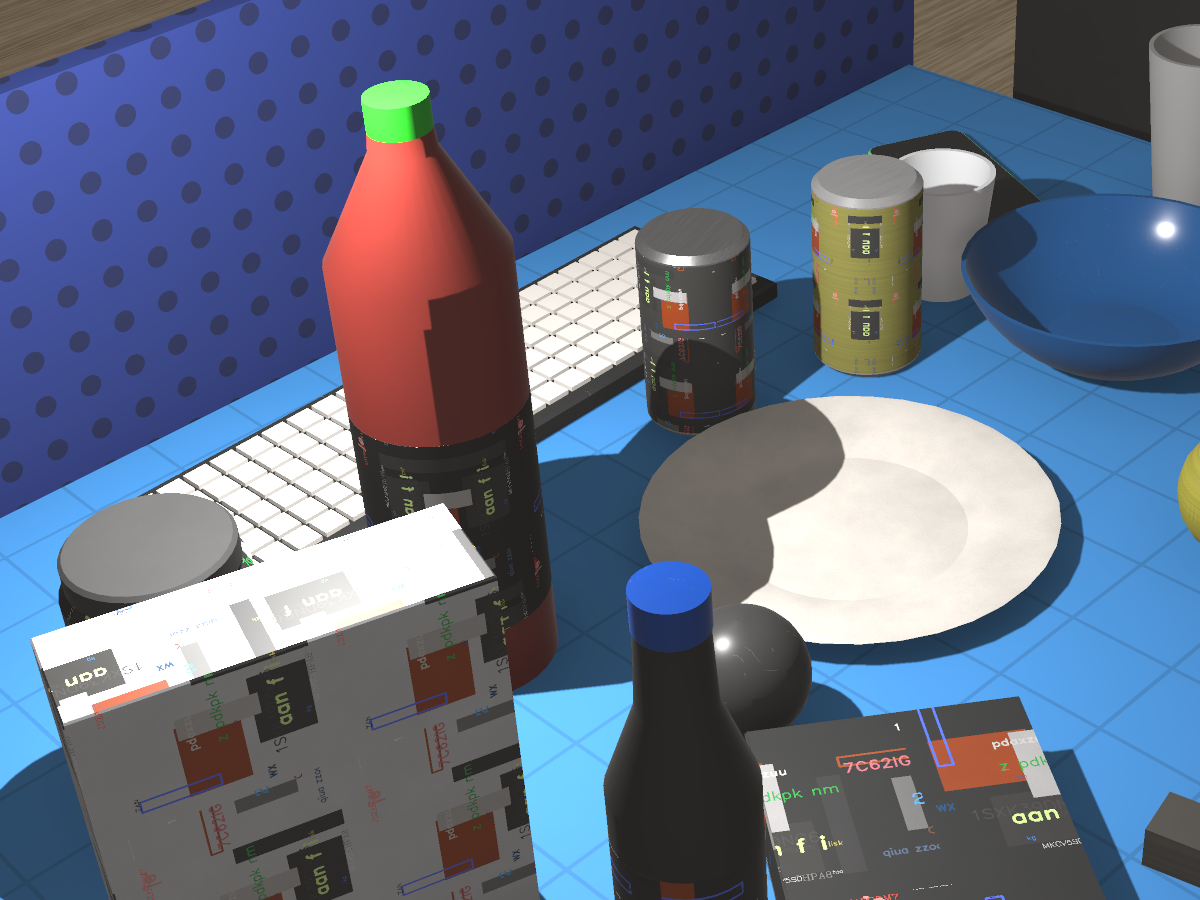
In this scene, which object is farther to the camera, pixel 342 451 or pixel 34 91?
pixel 342 451

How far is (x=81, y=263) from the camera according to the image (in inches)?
45.60

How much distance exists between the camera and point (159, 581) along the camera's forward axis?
0.876 metres

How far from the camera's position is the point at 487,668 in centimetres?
80.3

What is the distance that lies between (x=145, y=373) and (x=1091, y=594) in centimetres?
57.1

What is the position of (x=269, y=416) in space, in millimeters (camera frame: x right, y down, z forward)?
(-205, -21, 1249)

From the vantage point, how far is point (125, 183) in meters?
1.158

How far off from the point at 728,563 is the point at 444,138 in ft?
1.281

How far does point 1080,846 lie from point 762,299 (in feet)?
1.747

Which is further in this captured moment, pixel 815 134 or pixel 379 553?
pixel 815 134

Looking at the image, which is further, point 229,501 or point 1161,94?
point 1161,94

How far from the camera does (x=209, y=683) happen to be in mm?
747

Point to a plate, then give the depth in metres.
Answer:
(855, 516), 1.111 metres

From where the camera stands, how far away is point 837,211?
1.173 meters

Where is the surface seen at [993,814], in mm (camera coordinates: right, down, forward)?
(172, 159, 878)

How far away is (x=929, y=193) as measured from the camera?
4.306 feet

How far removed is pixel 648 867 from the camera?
746 mm

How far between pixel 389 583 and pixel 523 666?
24.3 cm

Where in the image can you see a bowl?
(1093, 283)
